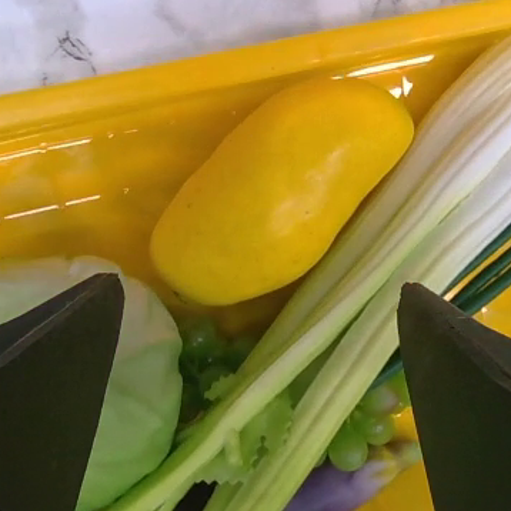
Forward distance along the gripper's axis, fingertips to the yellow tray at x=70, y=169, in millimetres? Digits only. 94
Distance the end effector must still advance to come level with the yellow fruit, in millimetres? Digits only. 58
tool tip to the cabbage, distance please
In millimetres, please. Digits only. 75
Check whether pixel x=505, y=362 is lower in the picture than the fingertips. yes
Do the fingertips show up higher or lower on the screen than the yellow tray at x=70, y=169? lower
